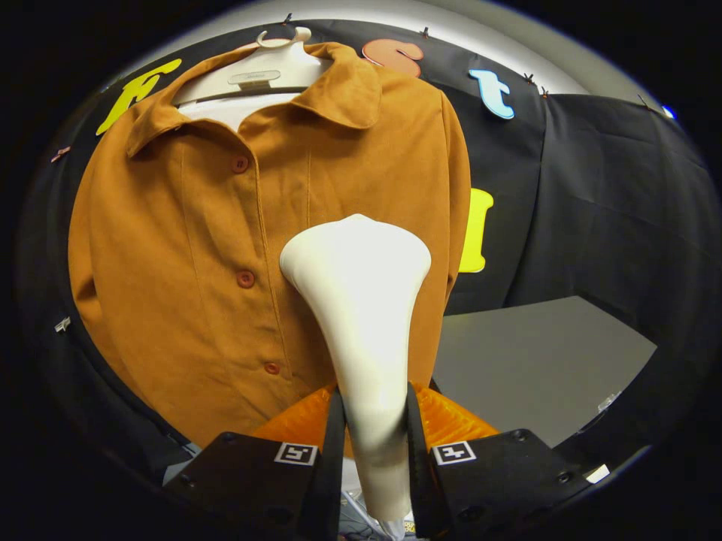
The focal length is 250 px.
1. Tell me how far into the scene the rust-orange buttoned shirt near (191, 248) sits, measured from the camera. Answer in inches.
Roughly 6.2 inches.
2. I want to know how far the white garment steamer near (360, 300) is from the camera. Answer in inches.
Roughly 4.9 inches.
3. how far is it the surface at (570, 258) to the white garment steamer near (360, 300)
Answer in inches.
Roughly 39.4 inches.
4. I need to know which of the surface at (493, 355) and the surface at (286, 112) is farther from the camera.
The surface at (493, 355).
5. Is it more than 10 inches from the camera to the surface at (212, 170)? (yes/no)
No.
